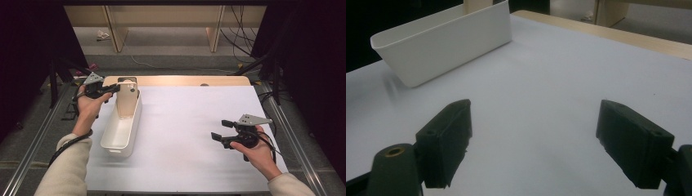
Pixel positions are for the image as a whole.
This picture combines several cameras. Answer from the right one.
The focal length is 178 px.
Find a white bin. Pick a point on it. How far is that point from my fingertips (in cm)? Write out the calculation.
Where the fingertips would meet: at (532, 108), depth ≈ 11.2 cm
White bin: at (444, 40), depth ≈ 33.8 cm
Ahead = object depth - fingertip depth = 33.8 - 11.2 = 22.6 cm
Right of the fingertips ≈ -15.1 cm
Down from the fingertips ≈ -11.7 cm
Total distance = √(ahead² + right² + down²) = √(22.6² + (-15.1)² + (-11.7)²) = 29.6 cm
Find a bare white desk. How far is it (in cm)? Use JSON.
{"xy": [542, 94], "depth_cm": 28.5}
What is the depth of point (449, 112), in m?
0.080
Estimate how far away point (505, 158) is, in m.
0.212
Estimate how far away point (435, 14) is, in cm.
39.3
